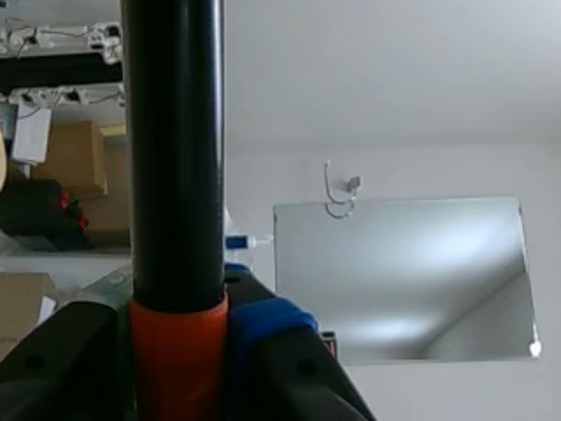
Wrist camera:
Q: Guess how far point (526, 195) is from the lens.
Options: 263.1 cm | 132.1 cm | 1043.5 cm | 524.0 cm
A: 263.1 cm
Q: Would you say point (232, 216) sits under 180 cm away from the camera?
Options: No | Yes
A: No
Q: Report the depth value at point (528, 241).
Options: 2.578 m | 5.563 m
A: 2.578 m
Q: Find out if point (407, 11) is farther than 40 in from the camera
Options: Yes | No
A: Yes
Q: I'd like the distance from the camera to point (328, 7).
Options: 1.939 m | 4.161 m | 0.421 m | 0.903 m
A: 1.939 m
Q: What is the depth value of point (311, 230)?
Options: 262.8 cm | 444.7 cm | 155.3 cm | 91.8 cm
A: 262.8 cm
